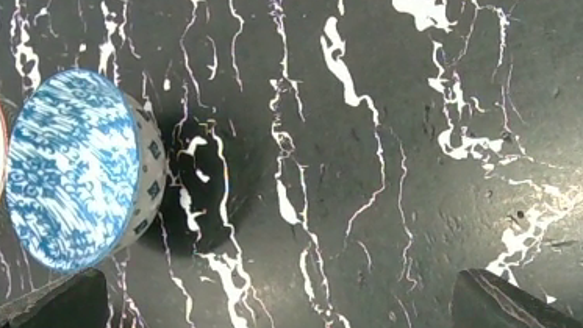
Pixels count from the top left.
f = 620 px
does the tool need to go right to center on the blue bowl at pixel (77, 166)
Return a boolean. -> False
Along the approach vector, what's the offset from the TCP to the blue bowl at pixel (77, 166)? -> ~20.2 cm.
